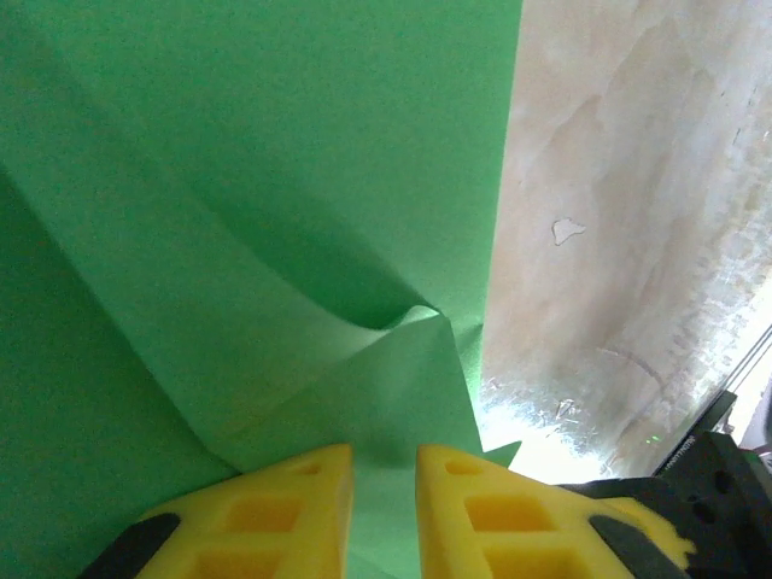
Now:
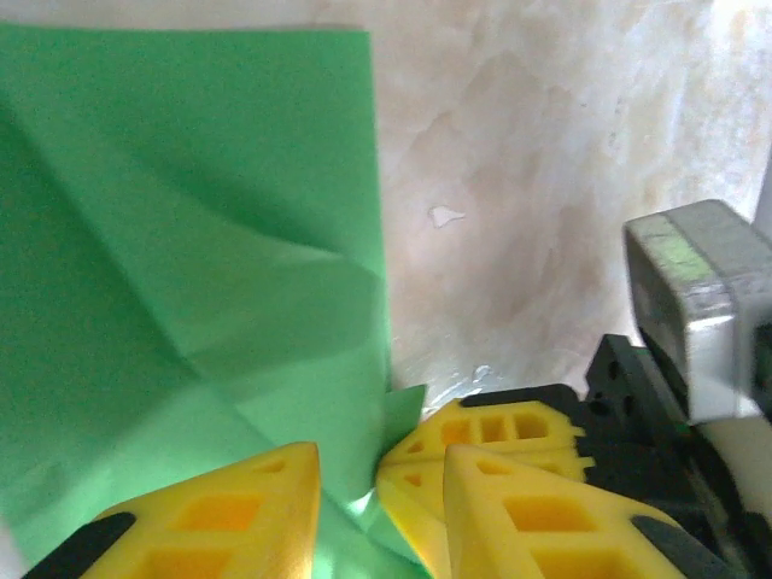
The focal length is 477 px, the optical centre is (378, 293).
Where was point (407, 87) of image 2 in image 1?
[559, 62]
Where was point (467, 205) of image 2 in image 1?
[590, 217]
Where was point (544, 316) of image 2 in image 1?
[632, 340]
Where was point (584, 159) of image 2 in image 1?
[706, 160]
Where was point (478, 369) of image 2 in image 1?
[562, 404]
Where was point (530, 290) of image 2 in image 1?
[626, 312]
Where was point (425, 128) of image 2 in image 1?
[567, 119]
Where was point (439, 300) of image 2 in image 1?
[541, 331]
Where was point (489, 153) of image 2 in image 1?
[623, 153]
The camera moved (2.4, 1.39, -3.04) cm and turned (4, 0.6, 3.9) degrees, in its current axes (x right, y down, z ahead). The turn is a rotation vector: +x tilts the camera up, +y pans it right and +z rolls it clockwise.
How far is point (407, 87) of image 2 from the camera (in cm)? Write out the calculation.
In image 1: (559, 62)
Lens distortion: small
Corrected for the turn = (559, 62) rotated by (-4, -0.6, -3.9) degrees = (533, 92)
Disparity in x = 533 - 407 = 126 px
Pixels from centre = 533 - 378 = 155 px
Depth = (focal length * move right - pixels from centre * move ahead) / disparity = (477 * 2.4 - 155 * (-3.04)) / 126 = (1144.8 - (-471.2)) / 126 = 1616 / 126 = 12.8 cm
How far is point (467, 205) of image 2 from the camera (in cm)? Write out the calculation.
In image 1: (590, 217)
Lens distortion: small
Corrected for the turn = (590, 217) rotated by (-4, -0.6, -3.9) degrees = (578, 237)
Disparity in x = 578 - 467 = 111 px
Pixels from centre = 578 - 378 = 200 px
Depth = (focal length * move right - pixels from centre * move ahead) / disparity = (477 * 2.4 - 200 * (-3.04)) / 111 = (1144.8 - (-608)) / 111 = 1752.8 / 111 = 15.8 cm
